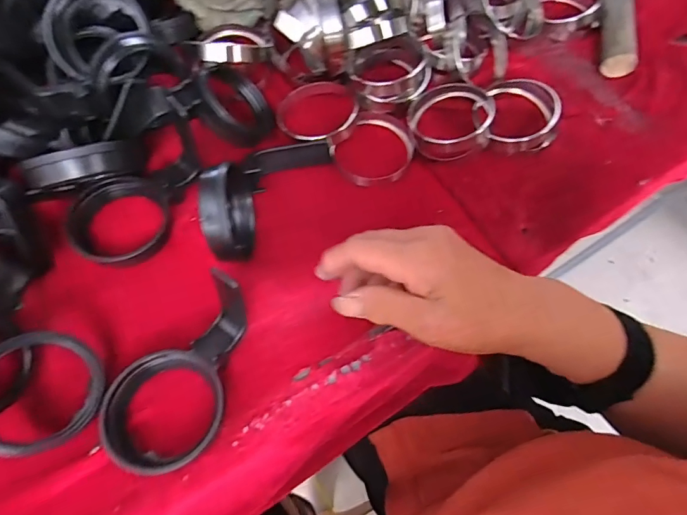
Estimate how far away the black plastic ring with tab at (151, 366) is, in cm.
27.8
